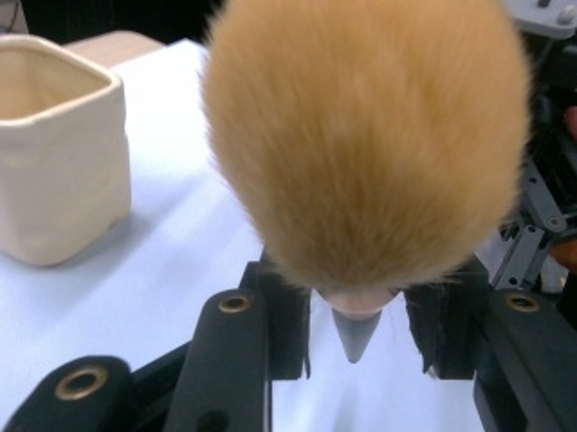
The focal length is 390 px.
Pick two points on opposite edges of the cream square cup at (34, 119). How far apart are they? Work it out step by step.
Actual size ≈ 13.9 cm
Opposite edges: (34, 36), (34, 265)
Size in pixels = 265 - 36 = 229 px
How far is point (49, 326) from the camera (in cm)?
22.2
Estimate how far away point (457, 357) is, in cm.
8.1
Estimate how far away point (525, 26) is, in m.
0.163
